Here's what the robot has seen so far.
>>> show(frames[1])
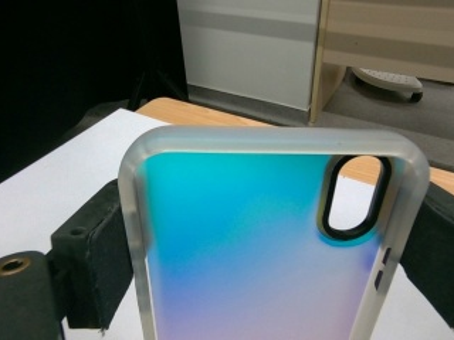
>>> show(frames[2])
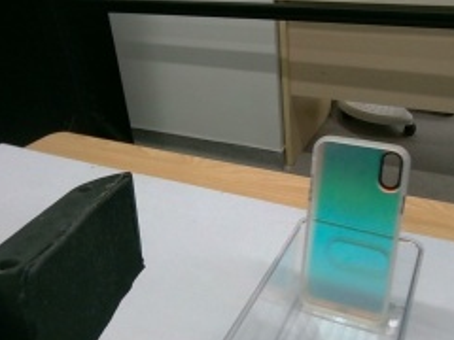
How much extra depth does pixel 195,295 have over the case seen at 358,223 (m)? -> It's 0.068 m farther away.
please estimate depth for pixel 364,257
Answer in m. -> That's 0.314 m.
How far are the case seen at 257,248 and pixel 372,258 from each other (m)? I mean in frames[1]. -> About 0.032 m.
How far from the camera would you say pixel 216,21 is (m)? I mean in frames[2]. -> About 1.571 m.
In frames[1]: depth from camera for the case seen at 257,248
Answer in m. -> 0.080 m.
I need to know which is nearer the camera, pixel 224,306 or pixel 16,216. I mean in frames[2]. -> pixel 224,306
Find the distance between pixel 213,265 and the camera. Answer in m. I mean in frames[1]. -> About 0.082 m from the camera.
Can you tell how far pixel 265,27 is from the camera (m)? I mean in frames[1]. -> Pixel 265,27 sits about 1.404 m away.
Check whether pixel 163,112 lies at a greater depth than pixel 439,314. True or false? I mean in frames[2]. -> true
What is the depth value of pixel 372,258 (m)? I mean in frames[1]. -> 0.082 m, roughly.
